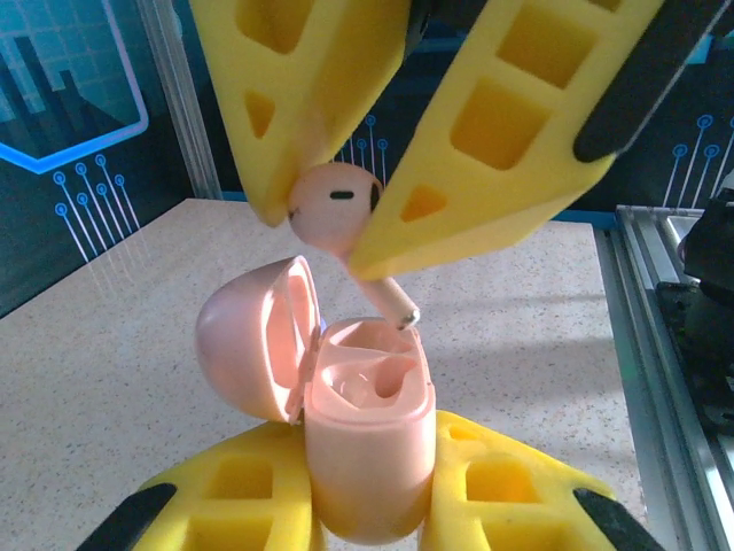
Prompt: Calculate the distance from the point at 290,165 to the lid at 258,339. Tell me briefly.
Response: Roughly 2.8 cm in a straight line.

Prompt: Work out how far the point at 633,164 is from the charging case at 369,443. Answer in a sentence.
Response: My estimate is 70.7 cm.

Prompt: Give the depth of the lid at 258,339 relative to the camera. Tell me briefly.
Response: 6.3 cm, roughly.

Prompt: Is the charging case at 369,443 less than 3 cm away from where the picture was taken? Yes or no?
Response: no

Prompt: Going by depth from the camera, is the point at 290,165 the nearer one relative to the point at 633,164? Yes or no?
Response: yes

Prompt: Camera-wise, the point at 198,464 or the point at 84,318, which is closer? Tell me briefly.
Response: Going with the point at 198,464.

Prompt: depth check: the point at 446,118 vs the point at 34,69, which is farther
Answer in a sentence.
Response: My answer is the point at 34,69.

